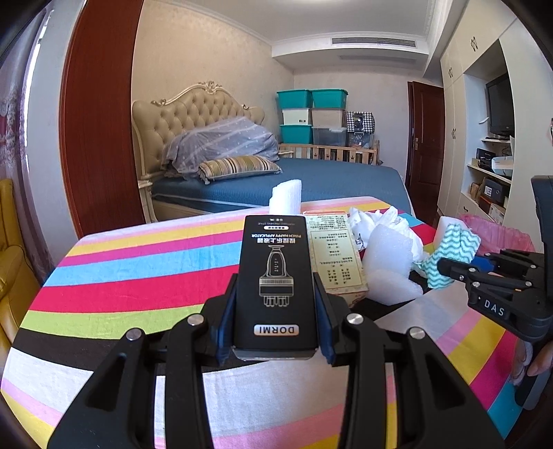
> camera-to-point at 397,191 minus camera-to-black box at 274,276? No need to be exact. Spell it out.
three feet
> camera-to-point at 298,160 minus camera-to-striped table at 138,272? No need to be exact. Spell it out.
six feet
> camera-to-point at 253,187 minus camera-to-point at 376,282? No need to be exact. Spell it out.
three feet
